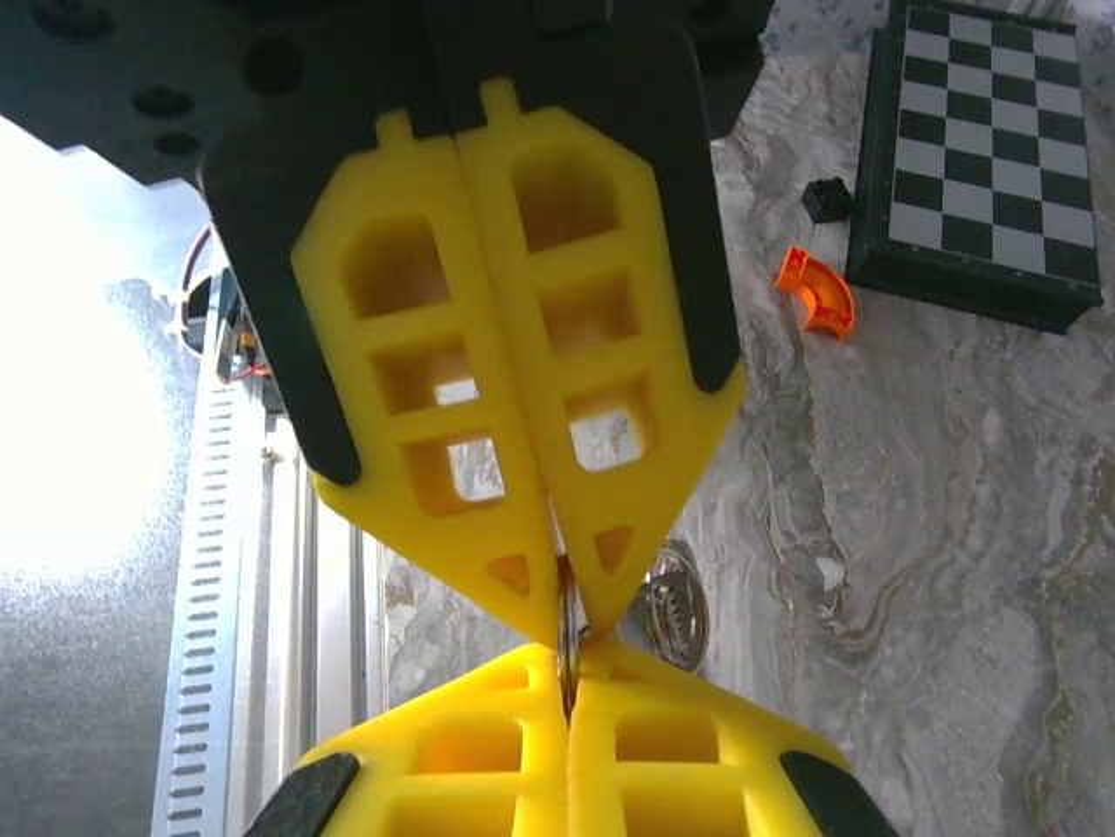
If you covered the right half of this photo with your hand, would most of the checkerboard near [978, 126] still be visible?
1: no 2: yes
1
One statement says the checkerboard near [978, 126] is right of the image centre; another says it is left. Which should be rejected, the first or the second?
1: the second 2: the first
1
